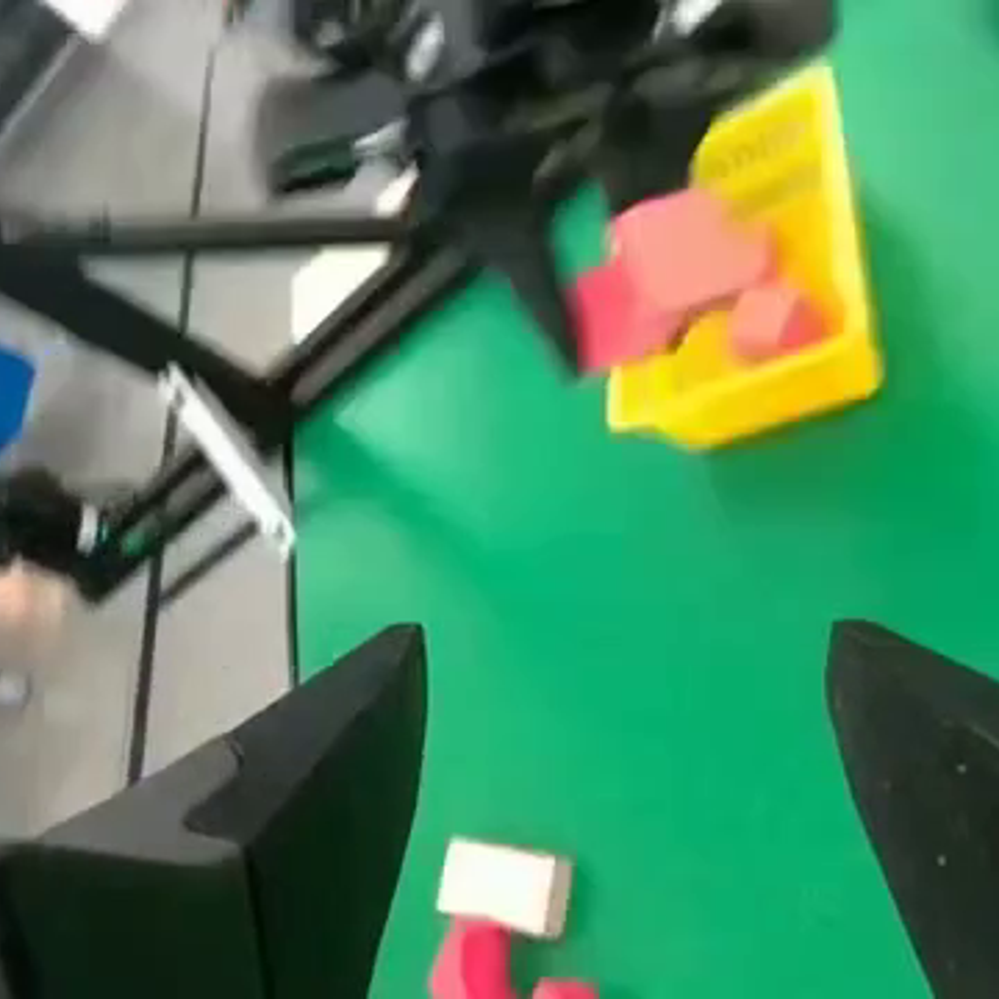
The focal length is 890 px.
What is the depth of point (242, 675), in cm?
61.8
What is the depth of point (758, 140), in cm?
42.7
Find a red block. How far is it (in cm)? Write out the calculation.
Location: (467, 944)
Edges: (437, 960), (509, 960)
Apparent size = 509 − 437 = 72 px
Actual size ≈ 3.0 cm
Depth = focal length × actual size / apparent size = 890 × 3.0 / 72 = 37.1 cm
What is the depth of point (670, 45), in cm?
27.4
